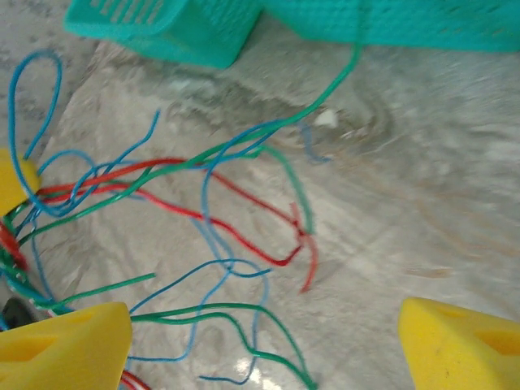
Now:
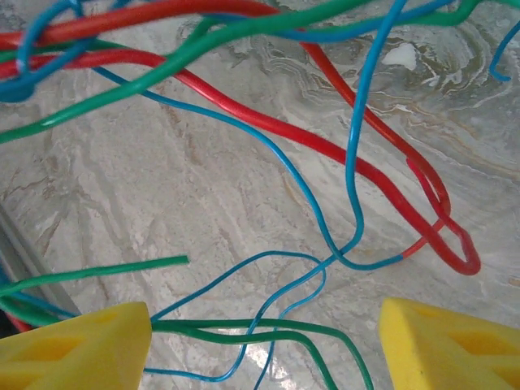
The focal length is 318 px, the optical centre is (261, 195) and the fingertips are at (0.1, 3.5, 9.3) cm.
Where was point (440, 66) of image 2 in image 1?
[354, 123]
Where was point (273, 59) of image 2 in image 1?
[238, 128]
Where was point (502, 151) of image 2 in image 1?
[397, 181]
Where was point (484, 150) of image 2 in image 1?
[386, 181]
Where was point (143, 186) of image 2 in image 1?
[149, 235]
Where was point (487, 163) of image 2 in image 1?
[388, 190]
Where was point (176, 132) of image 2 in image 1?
[171, 190]
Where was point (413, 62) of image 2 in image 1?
[335, 122]
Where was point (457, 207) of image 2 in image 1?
[371, 224]
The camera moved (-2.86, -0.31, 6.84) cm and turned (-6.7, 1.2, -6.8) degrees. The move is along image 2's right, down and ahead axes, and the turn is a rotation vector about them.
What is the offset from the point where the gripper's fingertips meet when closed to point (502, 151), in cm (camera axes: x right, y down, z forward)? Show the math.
Same point in image 1: (397, 181)
Lens distortion: small
Without the rotation = (397, 181) rotated by (6.7, -1.2, 6.8) degrees = (393, 160)
Parallax in x = 393 − 502 = -109 px
Pixels from centre = 393 − 261 = 132 px
Depth = (focal length × move right − pixels from centre × move ahead) ÷ parallax = (318 × (-2.86) − 132 × 6.84) ÷ (-109) = (-909.48 − 902.88) ÷ (-109) = -1812.36 ÷ (-109) = 16.6 cm
Right of the camera ≈ 12.8 cm
Down from the camera ≈ -2.3 cm
Offset = (right, down, depth) − fingertips = (12.8, -2.3, 16.6) − (0.1, 3.5, 9.3) = (12.7, -5.8, 7.3) cm
If I closed now, would that point be between the fingertips? no
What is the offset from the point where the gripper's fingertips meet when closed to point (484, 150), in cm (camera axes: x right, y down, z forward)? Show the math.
Same point in image 1: (386, 181)
Lens distortion: small
Without the rotation = (386, 181) rotated by (6.7, -1.2, 6.8) degrees = (382, 158)
Parallax in x = 382 − 484 = -102 px
Pixels from centre = 382 − 261 = 121 px
Depth = (focal length × move right − pixels from centre × move ahead) ÷ parallax = (318 × (-2.86) − 121 × 6.84) ÷ (-102) = (-909.48 − 827.64) ÷ (-102) = -1737.12 ÷ (-102) = 17.0 cm
Right of the camera ≈ 12.1 cm
Down from the camera ≈ -2.4 cm
Offset = (right, down, depth) − fingertips = (12.1, -2.4, 17.0) − (0.1, 3.5, 9.3) = (12.0, -5.9, 7.7) cm
If I closed now, would that point be between the fingertips? no
